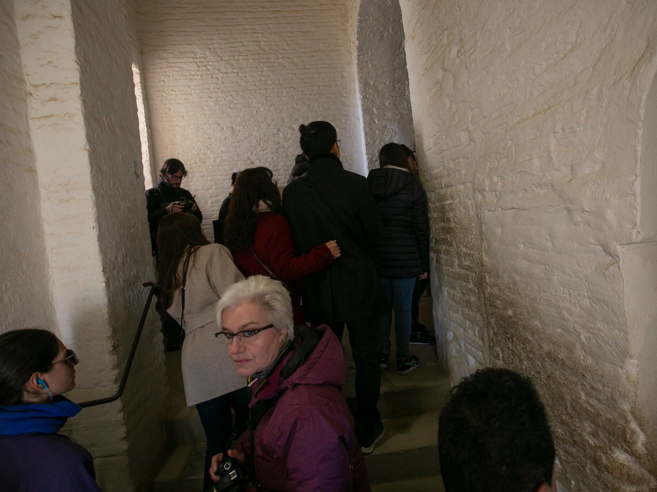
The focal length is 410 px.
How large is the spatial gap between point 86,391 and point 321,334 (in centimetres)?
166

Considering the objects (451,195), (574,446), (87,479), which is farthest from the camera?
(451,195)

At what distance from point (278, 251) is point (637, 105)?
1.77m

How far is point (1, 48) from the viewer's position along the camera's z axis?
6.90ft

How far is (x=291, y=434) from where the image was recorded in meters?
1.29

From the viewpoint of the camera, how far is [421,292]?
3.69 meters

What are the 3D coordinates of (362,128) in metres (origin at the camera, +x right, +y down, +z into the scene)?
(0.54, -1.87, 6.54)

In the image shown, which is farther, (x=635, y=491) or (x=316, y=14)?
(x=316, y=14)

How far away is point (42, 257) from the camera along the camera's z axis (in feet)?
7.58

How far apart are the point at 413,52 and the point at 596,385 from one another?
105 inches

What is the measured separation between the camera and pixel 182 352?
229 cm

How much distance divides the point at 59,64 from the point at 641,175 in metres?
2.81

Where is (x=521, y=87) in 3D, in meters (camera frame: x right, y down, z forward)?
(0.84, -0.68, 1.77)

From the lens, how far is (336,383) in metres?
1.45

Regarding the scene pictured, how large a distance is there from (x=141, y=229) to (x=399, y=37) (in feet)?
15.5

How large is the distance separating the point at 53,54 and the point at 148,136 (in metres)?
4.47

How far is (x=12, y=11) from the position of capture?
2239 mm

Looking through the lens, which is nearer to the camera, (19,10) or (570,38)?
(570,38)

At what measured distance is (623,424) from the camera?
1428 millimetres

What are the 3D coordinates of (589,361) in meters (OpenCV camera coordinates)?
(1.00, 0.44, 1.57)

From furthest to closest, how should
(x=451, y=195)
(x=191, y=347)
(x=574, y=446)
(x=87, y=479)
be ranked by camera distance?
(x=451, y=195) > (x=191, y=347) > (x=574, y=446) > (x=87, y=479)

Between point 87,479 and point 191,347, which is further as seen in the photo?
point 191,347

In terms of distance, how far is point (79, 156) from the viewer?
2.35 metres
